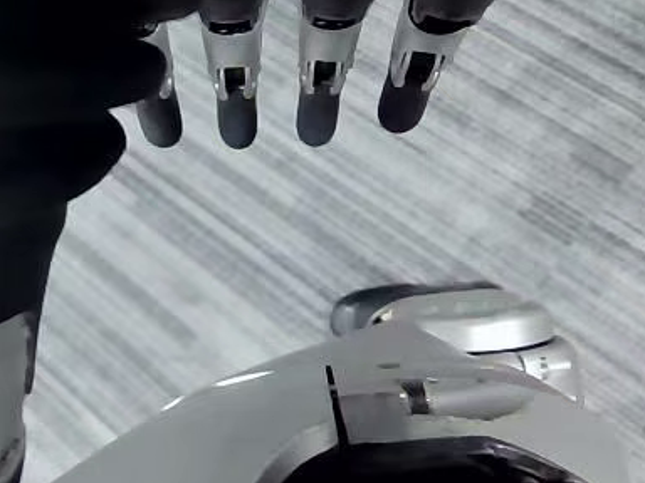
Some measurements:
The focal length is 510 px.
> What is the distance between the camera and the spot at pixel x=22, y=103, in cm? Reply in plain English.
The range from the camera to the spot at pixel x=22, y=103 is 5.0 centimeters.
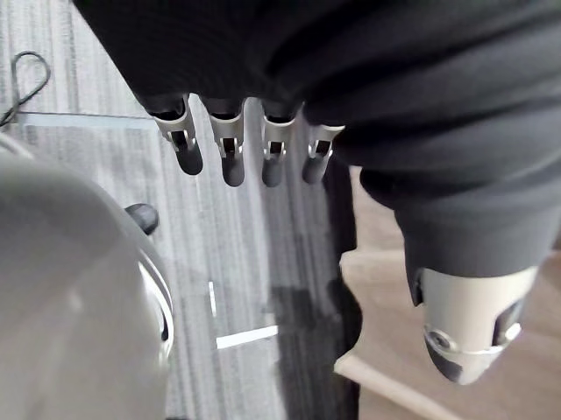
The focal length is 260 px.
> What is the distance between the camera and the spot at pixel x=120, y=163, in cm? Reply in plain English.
The range from the camera to the spot at pixel x=120, y=163 is 48.7 centimeters.
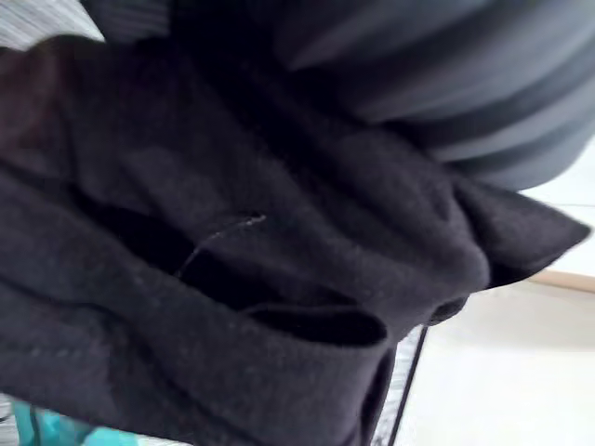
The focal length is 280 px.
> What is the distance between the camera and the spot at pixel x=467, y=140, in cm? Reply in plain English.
The range from the camera to the spot at pixel x=467, y=140 is 7.1 centimeters.
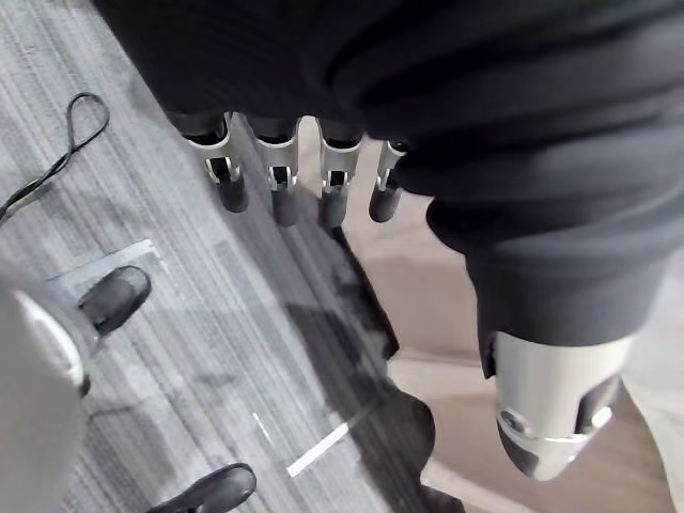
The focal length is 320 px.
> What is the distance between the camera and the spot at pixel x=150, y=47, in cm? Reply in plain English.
The range from the camera to the spot at pixel x=150, y=47 is 7.0 centimeters.
